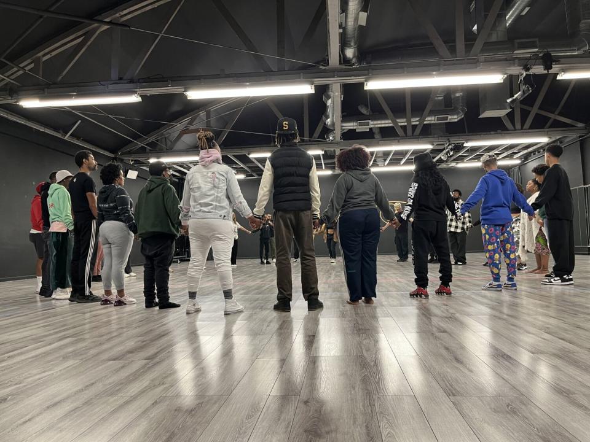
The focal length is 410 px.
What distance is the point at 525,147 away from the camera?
14.8 m

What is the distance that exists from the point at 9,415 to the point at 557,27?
12.3m

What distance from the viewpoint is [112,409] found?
4.47ft

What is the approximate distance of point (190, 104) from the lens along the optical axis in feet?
36.6

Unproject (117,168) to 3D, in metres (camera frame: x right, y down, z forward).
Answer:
(-1.84, -0.54, 4.22)

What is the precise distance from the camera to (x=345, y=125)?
11.7 m

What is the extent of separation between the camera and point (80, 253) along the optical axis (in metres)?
4.38

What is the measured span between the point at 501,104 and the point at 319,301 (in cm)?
849

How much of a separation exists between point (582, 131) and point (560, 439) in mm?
13283

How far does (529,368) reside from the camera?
1.68 meters

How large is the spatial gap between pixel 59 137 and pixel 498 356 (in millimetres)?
10827

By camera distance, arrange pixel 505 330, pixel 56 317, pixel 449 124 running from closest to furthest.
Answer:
pixel 505 330, pixel 56 317, pixel 449 124

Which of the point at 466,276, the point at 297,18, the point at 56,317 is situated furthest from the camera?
the point at 297,18

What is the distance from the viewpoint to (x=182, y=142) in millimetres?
13094

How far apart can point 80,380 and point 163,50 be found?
7904 millimetres

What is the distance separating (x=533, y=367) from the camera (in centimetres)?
169

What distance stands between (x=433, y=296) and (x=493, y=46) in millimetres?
7276

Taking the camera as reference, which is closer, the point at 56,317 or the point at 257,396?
the point at 257,396

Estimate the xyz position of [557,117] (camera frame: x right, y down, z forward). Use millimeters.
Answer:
(7299, -2877, 11312)

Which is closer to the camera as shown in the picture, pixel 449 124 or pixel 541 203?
pixel 541 203

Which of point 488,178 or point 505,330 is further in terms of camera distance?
point 488,178

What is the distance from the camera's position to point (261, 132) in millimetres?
13508

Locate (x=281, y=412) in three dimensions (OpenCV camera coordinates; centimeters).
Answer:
(-4, 61, 129)
